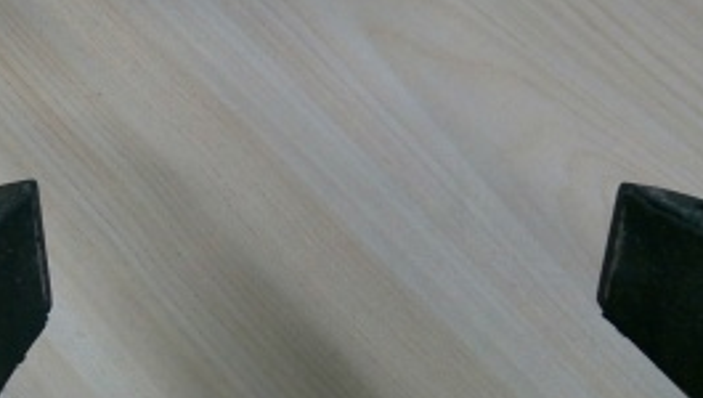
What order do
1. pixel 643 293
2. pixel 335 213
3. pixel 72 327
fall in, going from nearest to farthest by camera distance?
pixel 643 293 < pixel 72 327 < pixel 335 213

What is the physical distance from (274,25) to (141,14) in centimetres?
4.2

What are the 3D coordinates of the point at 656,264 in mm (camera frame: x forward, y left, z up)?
(90, -43, -9)

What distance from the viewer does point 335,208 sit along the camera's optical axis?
0.562 ft

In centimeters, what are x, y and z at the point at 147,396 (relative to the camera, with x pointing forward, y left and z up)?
(15.0, 5.4, -5.2)

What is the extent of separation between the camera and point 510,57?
19.4 centimetres

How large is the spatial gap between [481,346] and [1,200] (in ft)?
0.439

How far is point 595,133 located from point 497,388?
8.5cm

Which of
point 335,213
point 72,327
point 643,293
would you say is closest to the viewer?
point 643,293

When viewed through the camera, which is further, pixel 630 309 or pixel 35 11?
pixel 35 11

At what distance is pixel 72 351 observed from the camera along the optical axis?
14.8 cm

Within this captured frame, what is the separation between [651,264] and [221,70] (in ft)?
0.419

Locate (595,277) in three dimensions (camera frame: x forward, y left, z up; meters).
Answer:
(0.182, -0.070, -0.023)

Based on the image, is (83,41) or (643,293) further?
(83,41)

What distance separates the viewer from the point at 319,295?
165 millimetres

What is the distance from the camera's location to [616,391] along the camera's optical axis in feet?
0.575

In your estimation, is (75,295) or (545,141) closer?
(75,295)

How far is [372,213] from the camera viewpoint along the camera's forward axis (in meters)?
0.173

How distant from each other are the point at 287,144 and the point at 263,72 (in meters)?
0.024

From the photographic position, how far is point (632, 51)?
20.3 cm

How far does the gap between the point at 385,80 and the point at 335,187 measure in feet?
0.127

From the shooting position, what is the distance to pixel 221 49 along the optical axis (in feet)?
0.575

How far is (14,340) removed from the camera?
0.075 m
